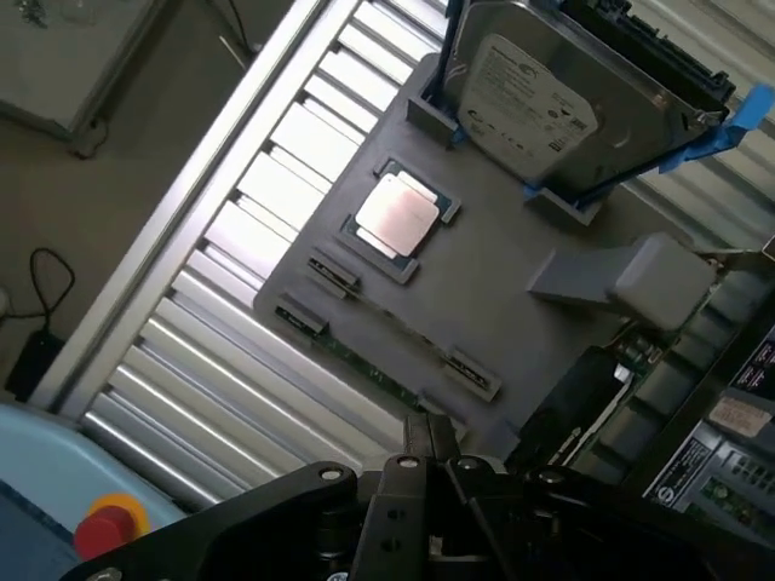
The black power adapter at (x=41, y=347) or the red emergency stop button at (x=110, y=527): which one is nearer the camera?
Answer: the red emergency stop button
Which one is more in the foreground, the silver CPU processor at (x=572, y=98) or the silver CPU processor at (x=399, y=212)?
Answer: the silver CPU processor at (x=572, y=98)
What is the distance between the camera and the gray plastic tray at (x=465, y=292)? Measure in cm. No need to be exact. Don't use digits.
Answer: thirty-one centimetres
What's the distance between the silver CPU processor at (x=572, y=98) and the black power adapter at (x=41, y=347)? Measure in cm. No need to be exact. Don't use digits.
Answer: one hundred forty centimetres
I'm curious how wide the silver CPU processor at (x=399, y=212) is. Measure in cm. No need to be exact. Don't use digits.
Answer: four centimetres
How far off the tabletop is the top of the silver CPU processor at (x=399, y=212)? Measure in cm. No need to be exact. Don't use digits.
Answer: two centimetres
